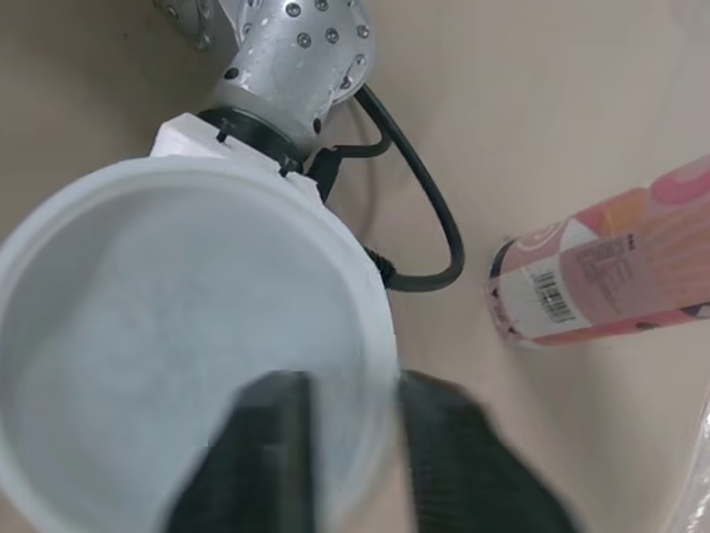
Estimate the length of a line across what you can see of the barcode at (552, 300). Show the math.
Real size ≈ 2.6 cm
Edge pixels: (540, 274), (563, 322)
Apparent size = √((563 - 540)² + (322 - 274)²) = 53 px
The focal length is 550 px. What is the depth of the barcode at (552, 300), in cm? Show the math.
Depth = focal length × real size / apparent size = 550 × 2.6 / 53 = 27.0 cm
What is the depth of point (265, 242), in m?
0.105
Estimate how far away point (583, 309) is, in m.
0.256
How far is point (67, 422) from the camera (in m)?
0.102
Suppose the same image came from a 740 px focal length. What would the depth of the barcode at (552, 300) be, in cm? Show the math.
Depth = focal length × real size / apparent size = 740 × 2.6 / 53 = 36.3 cm
